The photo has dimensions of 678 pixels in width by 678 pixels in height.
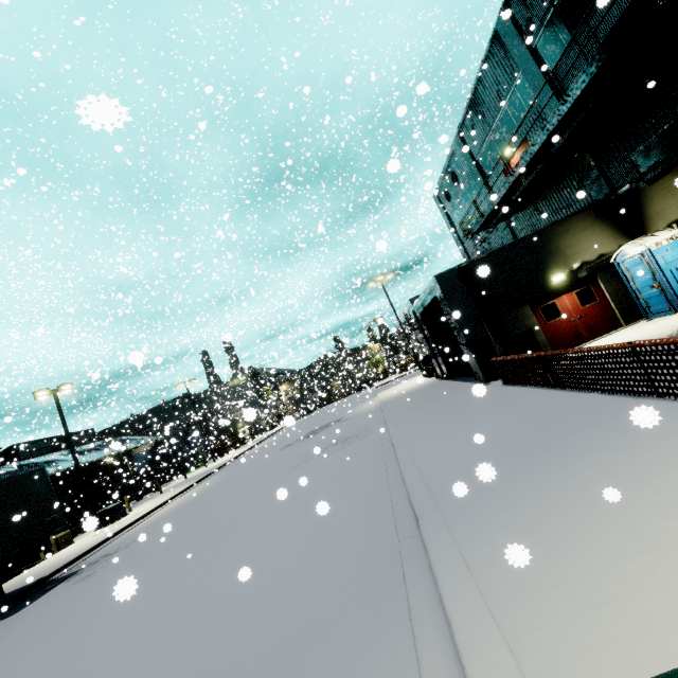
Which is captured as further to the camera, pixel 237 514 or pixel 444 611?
pixel 237 514

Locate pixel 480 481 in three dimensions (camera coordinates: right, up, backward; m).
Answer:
(2.27, -2.28, -5.43)

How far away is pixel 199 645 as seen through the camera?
189 inches

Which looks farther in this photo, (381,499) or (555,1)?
(555,1)

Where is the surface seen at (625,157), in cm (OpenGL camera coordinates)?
(1104, 700, -1306)

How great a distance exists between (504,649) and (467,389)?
41.3 ft

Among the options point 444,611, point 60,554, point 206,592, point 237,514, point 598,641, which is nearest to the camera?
point 598,641

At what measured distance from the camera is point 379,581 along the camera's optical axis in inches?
177

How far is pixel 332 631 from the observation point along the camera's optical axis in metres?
3.91

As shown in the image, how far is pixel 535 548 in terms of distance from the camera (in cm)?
343

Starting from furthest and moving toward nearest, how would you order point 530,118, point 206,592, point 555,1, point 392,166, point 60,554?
point 60,554
point 530,118
point 555,1
point 206,592
point 392,166

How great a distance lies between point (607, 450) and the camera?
4.68 metres

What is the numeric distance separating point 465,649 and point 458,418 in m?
7.86

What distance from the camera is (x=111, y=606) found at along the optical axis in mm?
7938

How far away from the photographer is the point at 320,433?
24.1 metres

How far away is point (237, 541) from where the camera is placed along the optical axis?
28.1 ft

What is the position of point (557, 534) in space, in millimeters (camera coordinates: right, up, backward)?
(2257, -2017, -3498)

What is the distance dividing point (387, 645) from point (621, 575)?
7.33ft

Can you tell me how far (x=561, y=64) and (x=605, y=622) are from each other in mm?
19053

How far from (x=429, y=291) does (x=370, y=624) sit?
48.7 ft

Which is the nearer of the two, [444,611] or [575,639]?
[575,639]

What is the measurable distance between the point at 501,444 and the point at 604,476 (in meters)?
2.47

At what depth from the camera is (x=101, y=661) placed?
559 centimetres
